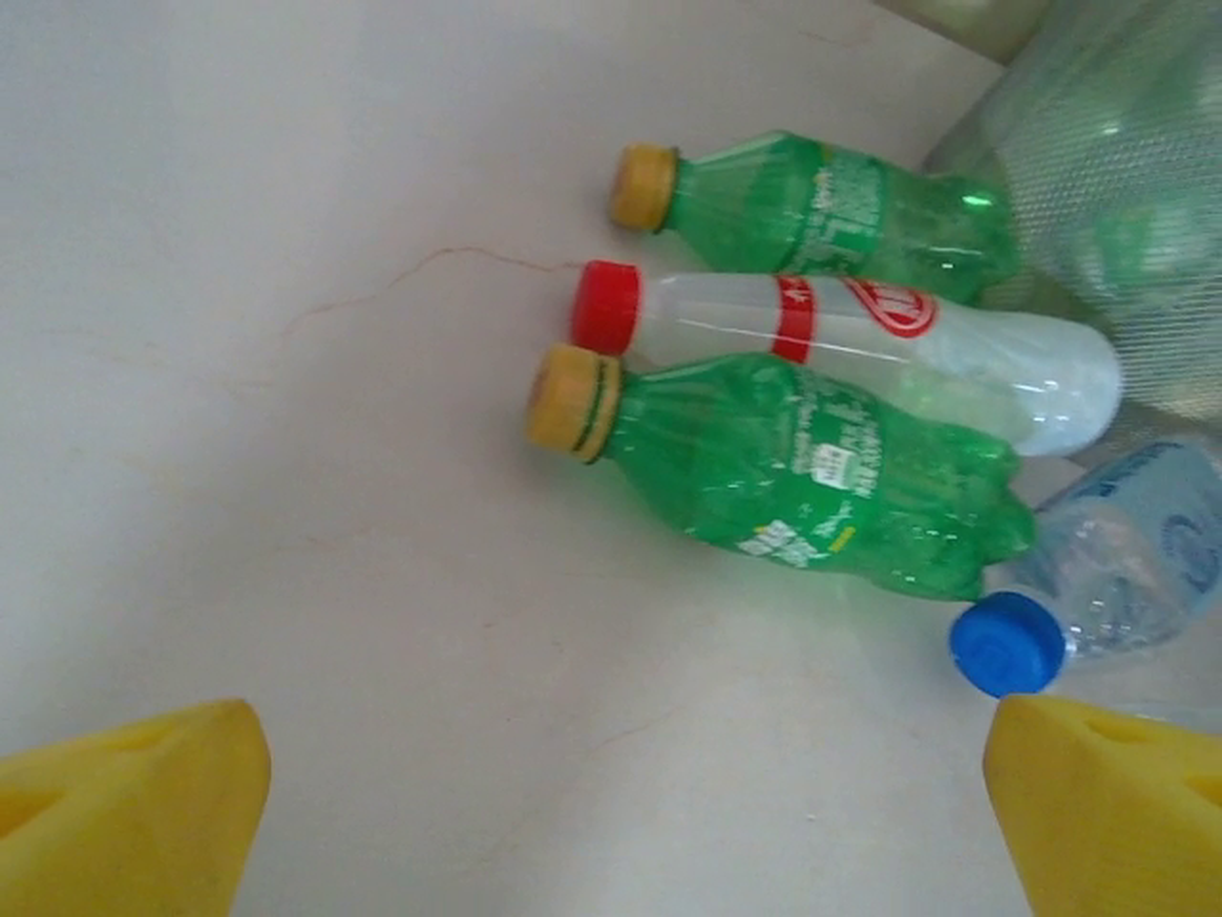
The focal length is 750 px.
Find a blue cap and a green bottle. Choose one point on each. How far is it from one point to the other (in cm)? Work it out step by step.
Blue cap: at (1007, 640), depth ~ 23.2 cm
Green bottle: at (774, 459), depth ~ 20.1 cm
Gap in the image plane ~ 9.8 cm
Depth gap = 23.2 - 20.1 = 3.1 cm
Distance = sqrt(gap in the image plane**2 + depth gap**2) = sqrt(9.8**2 + 3.1**2) = 10.3 cm
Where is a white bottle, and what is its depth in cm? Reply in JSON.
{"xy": [1033, 381], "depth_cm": 26.9}
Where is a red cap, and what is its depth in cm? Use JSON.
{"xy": [608, 291], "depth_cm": 24.3}
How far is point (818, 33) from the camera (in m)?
0.433
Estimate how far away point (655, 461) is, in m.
0.207
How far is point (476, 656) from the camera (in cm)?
20.1
